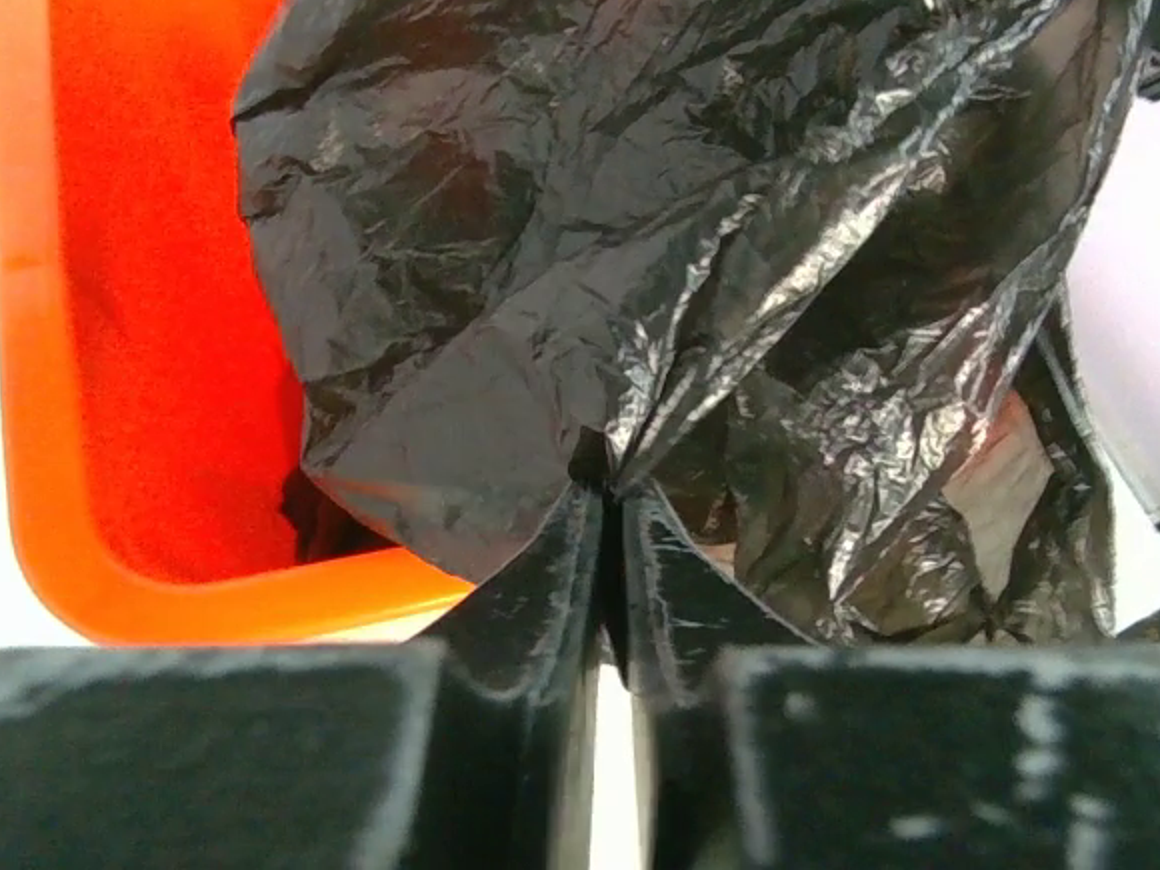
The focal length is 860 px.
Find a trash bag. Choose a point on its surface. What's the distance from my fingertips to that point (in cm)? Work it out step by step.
Where the fingertips would meet: at (613, 496), depth ≈ 14.9 cm
Trash bag: at (673, 155), depth ≈ 15.5 cm
Forward = object depth - fingertip depth = 15.5 - 14.9 = 0.6 cm
Right of the fingertips ≈ 1.1 cm
Down from the fingertips ≈ -6.1 cm
Distance = √(forward² + right² + down²) = √(0.6² + 1.1² + (-6.1)²) = 6.2 cm
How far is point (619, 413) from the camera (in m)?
0.130
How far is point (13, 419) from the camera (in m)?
0.223
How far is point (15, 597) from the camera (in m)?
0.538
